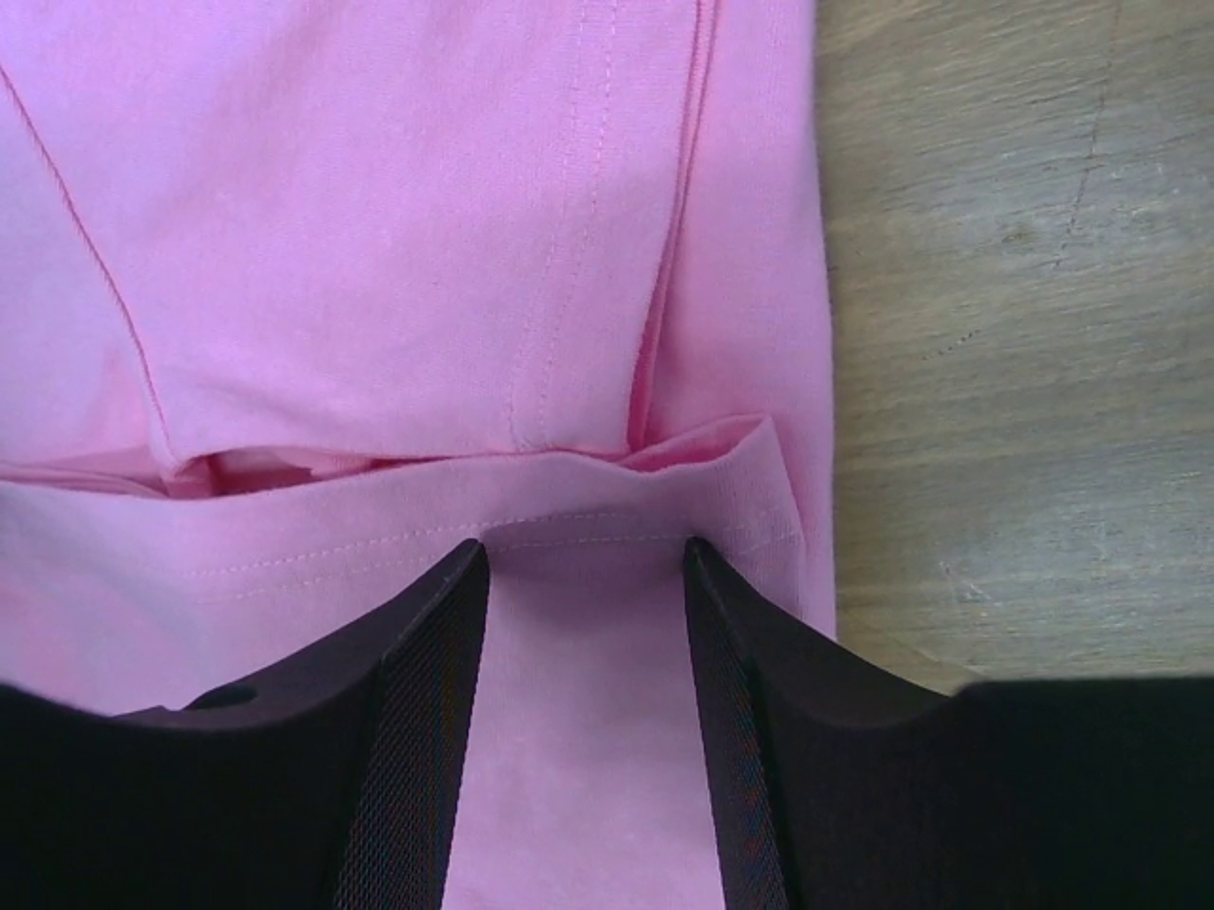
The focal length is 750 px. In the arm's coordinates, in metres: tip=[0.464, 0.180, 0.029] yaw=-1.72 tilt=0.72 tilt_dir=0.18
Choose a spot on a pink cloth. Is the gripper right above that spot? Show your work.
Pink cloth: at (376, 283)
Going straight down, the gripper lands at: (582, 556)
Offset right in the picture: about -0.043 m
Offset up in the picture: about 0.054 m
Picture right, in the arm's axes = (cos(yaw), sin(yaw)) = (cos(-1.72), sin(-1.72)) = (-0.149, -0.989)
Picture up, in the arm's axes = (-sin(yaw), cos(yaw)) = (0.989, -0.149)
Move = offset right * picture right + offset up * picture up = -0.043 * (-0.149, -0.989) + 0.054 * (0.989, -0.149) = (0.060, 0.034) m
New position = tip + move = (0.464, 0.180) + (0.060, 0.034) = (0.524, 0.214) m
Distance to move = sqrt(0.060^2 + 0.034^2) = 0.069 m
Lined up (within 0.02 m)? 0.069 >= 0.02, so no
